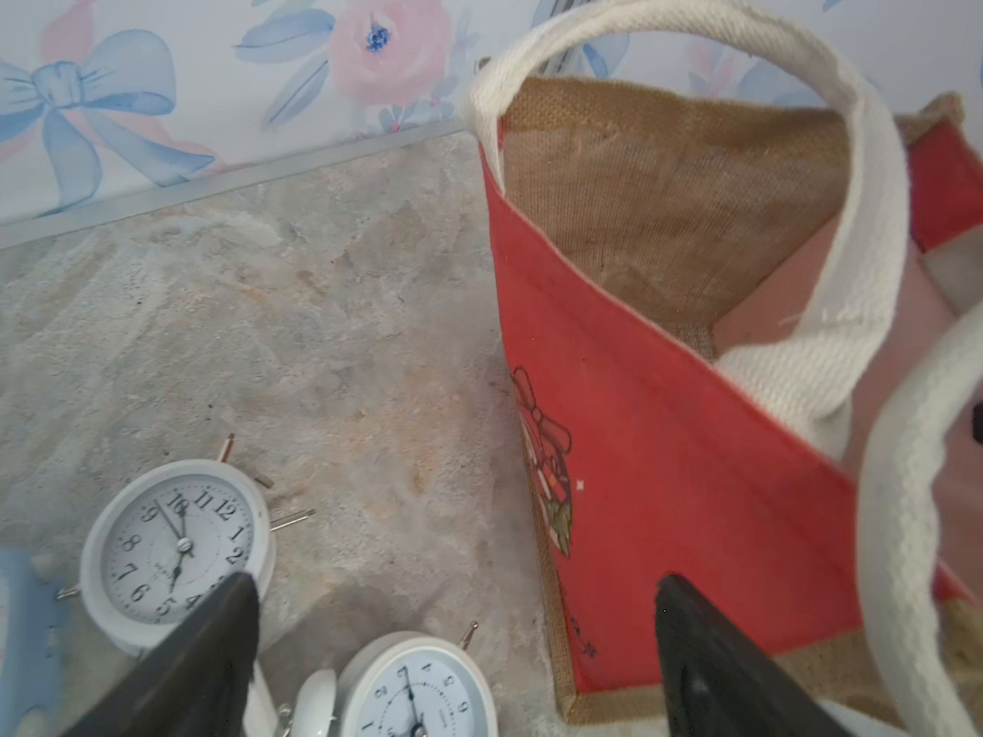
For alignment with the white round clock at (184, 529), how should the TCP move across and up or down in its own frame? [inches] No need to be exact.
left: 6 in; down: 4 in
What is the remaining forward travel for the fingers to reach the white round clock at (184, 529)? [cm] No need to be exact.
approximately 11 cm
